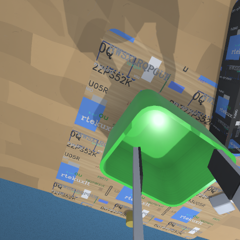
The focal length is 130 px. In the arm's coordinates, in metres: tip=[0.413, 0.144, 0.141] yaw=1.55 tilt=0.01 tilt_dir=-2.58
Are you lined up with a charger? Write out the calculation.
Charger: pixel (221, 204)
Going straight down, the gripper lands at: (157, 114)
Offset right in the image ≈ 0.151 m
Offset up in the image ≈ -0.196 m
Image right, in the arm's axes = (cos(yaw), sin(yaw)) = (cos(1.55), sin(1.55)) = (0.021, 1.000)
Image up, in the arm's axes = (-sin(yaw), cos(yaw)) = (-1.000, 0.021)
Move = offset right × image right + offset up × image up = 0.151 × (0.021, 1.000) + (-0.196) × (-1.000, 0.021) = (0.199, 0.147) m
New position = tip + move = (0.413, 0.144) + (0.199, 0.147) = (0.612, 0.291) m
Length of the move = √(0.199² + 0.147²) = 0.247 m
Lined up (within 0.02 m)? 0.247 ≥ 0.02, so no
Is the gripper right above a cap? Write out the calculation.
Cap: pixel (129, 219)
Going straight down, the gripper lands at: (157, 114)
Offset right in the image ≈ -0.042 m
Offset up in the image ≈ -0.271 m
Image right, in the arm's axes = (cos(yaw), sin(yaw)) = (cos(1.55), sin(1.55)) = (0.021, 1.000)
Image up, in the arm's axes = (-sin(yaw), cos(yaw)) = (-1.000, 0.021)
Move = offset right × image right + offset up × image up = -0.042 × (0.021, 1.000) + (-0.271) × (-1.000, 0.021) = (0.270, -0.048) m
New position = tip + move = (0.413, 0.144) + (0.270, -0.048) = (0.683, 0.096) m
Length of the move = √(0.270² + (-0.048)²) = 0.274 m
Lined up (within 0.02 m)? 0.274 ≥ 0.02, so no
